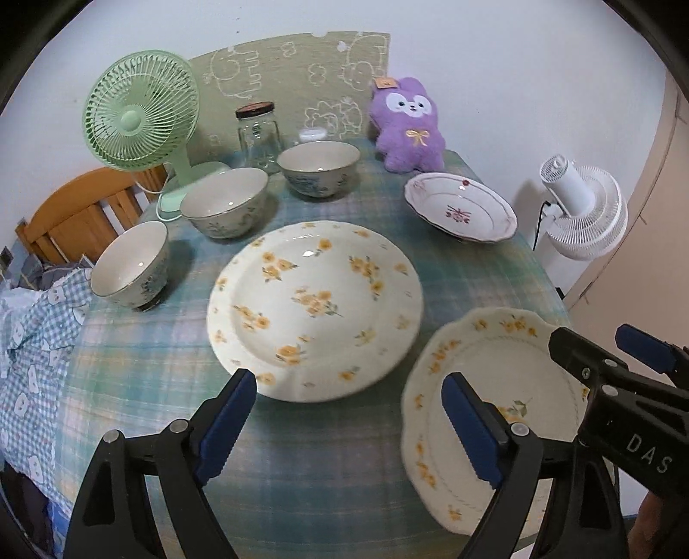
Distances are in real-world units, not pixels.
Query: Kindly provide the distance between the spot at x=339, y=357 and the spot at x=196, y=149.
Result: Roughly 613 mm.
Query: From where the camera sits, does the spot at x=304, y=334 lie nearer than the spot at x=233, y=453? Return a boolean.
Result: False
Query: Estimate the camera's range to the spot at x=495, y=369.
Result: Roughly 216 mm.
Query: So how far away from us is the spot at x=155, y=216 in this picture?
Result: Roughly 400 mm.
